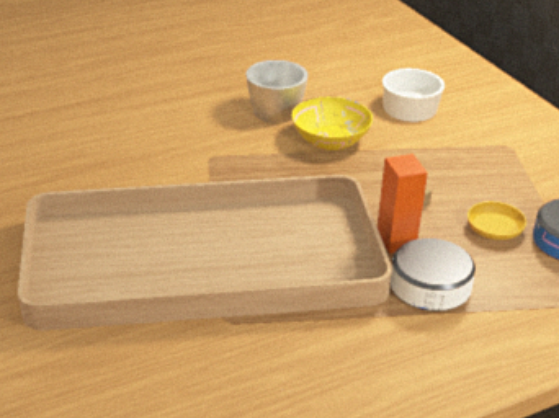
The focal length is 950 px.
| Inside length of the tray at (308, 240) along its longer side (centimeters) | 36.7 |
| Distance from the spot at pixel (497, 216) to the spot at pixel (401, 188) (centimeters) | 16.6 |
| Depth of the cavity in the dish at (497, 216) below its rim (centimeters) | 1.1 |
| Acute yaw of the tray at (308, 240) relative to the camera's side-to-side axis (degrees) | 8 |
